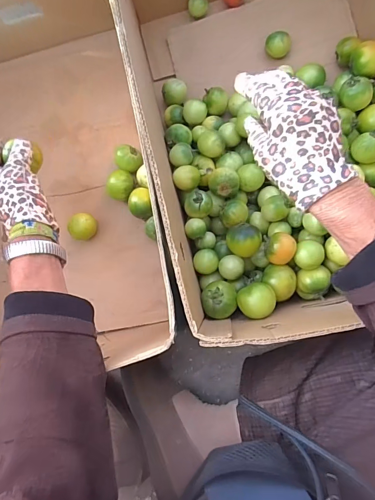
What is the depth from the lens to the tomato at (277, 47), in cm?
53.6
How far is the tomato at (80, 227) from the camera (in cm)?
53.6
